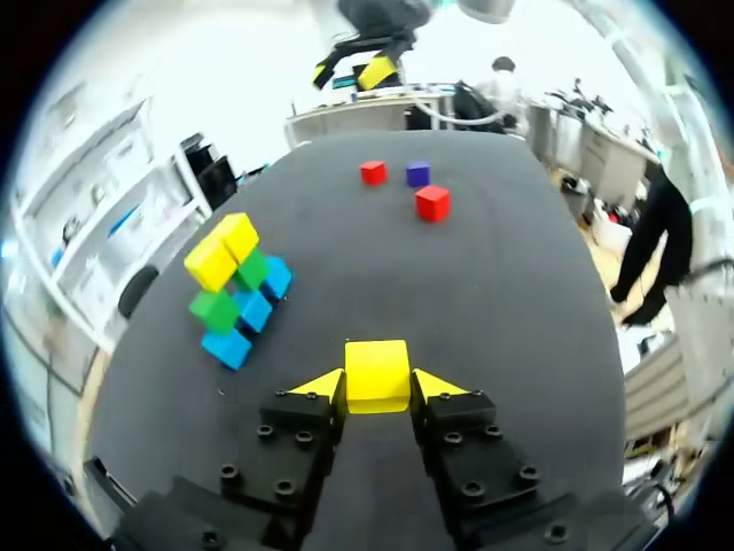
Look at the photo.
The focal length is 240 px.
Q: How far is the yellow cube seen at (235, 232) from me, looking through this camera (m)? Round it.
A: Measured from the camera, the yellow cube seen at (235, 232) is 0.17 metres away.
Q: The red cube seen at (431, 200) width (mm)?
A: The red cube seen at (431, 200) has a width of 40 millimetres.
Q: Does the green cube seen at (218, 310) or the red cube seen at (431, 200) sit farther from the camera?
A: Depth comparison of the green cube seen at (218, 310) and the red cube seen at (431, 200): the farther is the red cube.
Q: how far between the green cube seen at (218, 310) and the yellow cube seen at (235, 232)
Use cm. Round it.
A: Straight-line distance, the green cube seen at (218, 310) to the yellow cube seen at (235, 232): 7 centimetres.
